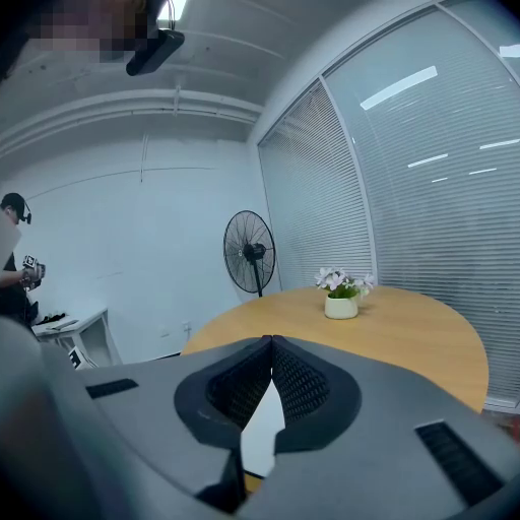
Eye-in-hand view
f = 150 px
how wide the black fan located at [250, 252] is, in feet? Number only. 1.6
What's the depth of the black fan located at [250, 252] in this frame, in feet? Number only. 4.7
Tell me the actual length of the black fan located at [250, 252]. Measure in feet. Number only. 2.6
